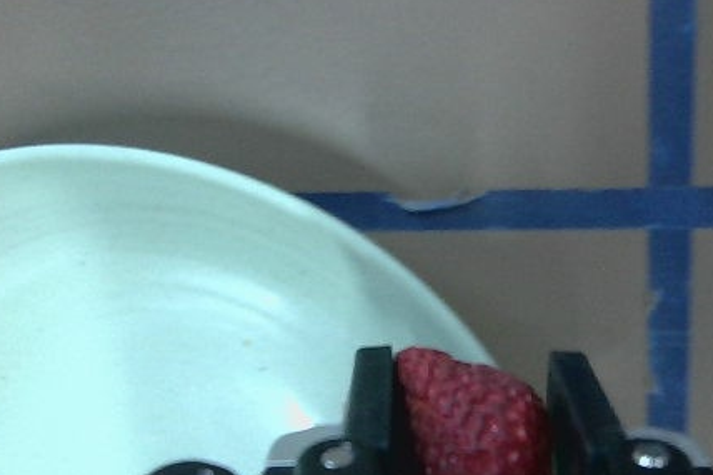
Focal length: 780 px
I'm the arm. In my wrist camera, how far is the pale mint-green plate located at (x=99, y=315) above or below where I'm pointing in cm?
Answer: up 0.7cm
